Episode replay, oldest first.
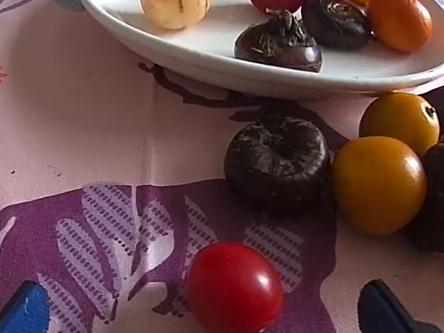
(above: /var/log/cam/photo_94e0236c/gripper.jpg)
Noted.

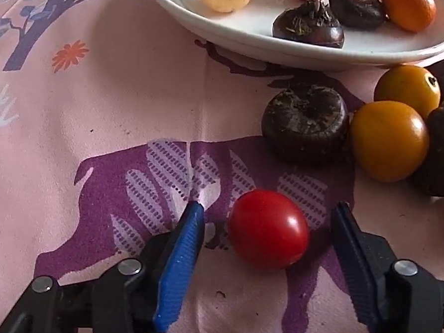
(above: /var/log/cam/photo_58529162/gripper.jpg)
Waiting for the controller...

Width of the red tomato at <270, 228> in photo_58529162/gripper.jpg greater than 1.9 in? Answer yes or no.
no

